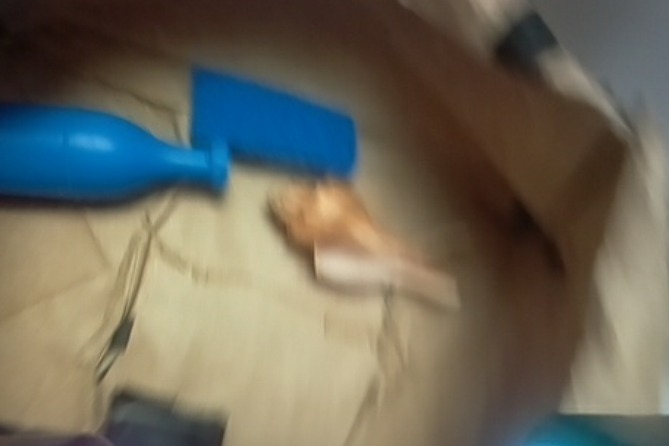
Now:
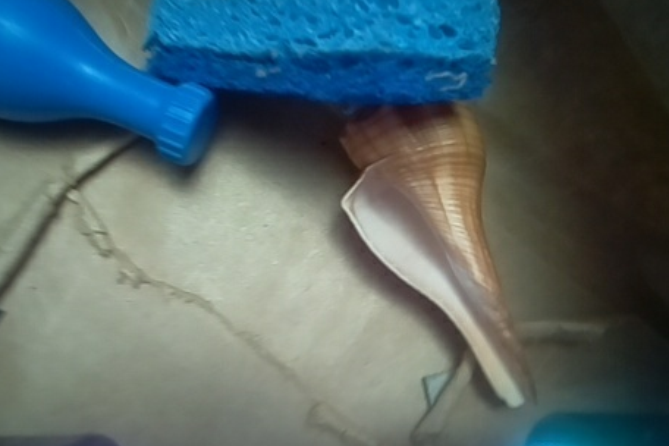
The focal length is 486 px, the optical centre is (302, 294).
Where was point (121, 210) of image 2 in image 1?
[184, 240]
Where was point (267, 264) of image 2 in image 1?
[277, 249]
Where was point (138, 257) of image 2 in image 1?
[202, 265]
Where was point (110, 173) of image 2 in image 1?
[171, 221]
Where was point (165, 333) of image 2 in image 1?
[231, 304]
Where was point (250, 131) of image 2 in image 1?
[244, 175]
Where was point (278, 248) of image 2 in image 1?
[280, 239]
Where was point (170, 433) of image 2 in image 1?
[252, 359]
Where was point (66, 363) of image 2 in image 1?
[180, 337]
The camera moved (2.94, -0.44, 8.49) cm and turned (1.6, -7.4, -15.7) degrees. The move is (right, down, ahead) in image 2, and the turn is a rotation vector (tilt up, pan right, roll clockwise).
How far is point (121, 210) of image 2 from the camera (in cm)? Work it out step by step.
In image 1: (184, 240)
Lens distortion: small
Without the rotation = (184, 240) rotated by (-1.6, 7.4, 15.7) degrees = (265, 234)
Parallax in x = 265 - 121 = 144 px
Pixels from centre = 265 - 302 = -37 px
Depth = (focal length × move right - pixels from centre × move ahead) / parallax = (486 × 2.94 - (-37) × 8.49) / 144 = (1428.84 - (-314.13)) / 144 = 1742.97 / 144 = 12.1 cm
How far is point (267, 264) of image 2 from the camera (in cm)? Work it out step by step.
In image 1: (277, 249)
Lens distortion: small
Without the rotation = (277, 249) rotated by (-1.6, 7.4, 15.7) degrees = (350, 266)
Parallax in x = 350 - 267 = 83 px
Pixels from centre = 350 - 302 = 48 px
Depth = (focal length × move right - pixels from centre × move ahead) / parallax = (486 × 2.94 - 48 × 8.49) / 83 = (1428.84 - 407.52) / 83 = 1021.32 / 83 = 12.3 cm
